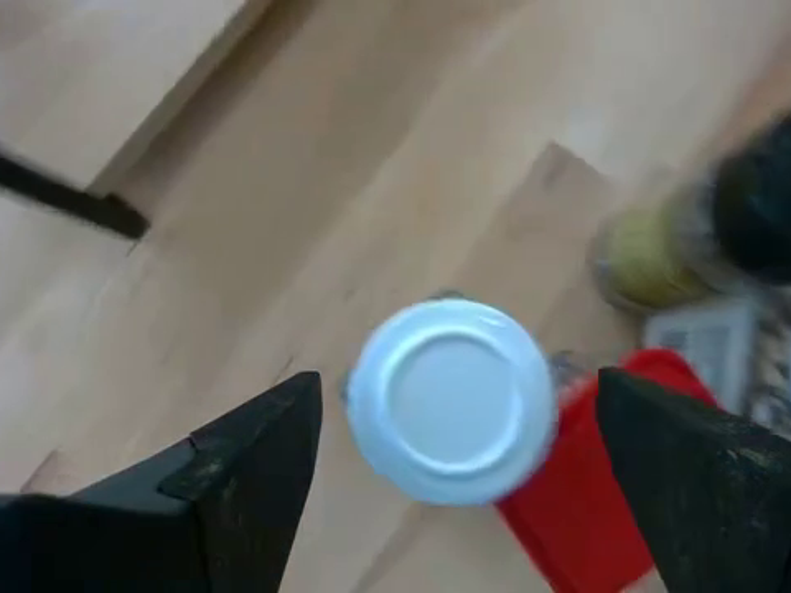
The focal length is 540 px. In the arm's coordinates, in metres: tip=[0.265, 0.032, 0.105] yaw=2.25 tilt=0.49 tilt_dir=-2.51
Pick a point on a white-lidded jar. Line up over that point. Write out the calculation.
White-lidded jar: at (449, 401)
Going straight down, the gripper lands at: (449, 392)
Offset right in the image: about 0.000 m
Offset up in the image: about -0.002 m
Image right, in the arm's axes = (cos(yaw), sin(yaw)) = (cos(2.25), sin(2.25)) = (-0.628, 0.778)
Image up, in the arm's axes = (-sin(yaw), cos(yaw)) = (-0.778, -0.628)
Move = offset right * image right + offset up * image up = 0.000 * (-0.628, 0.778) + (-0.002) * (-0.778, -0.628) = (0.002, 0.001) m
Target = tip + move = (0.265, 0.032) + (0.002, 0.001) = (0.267, 0.033) m
Length of the move = sqrt(0.002^2 + 0.001^2) = 0.002 m
Lined up already (within 0.02 m)? 0.002 < 0.02, so yes
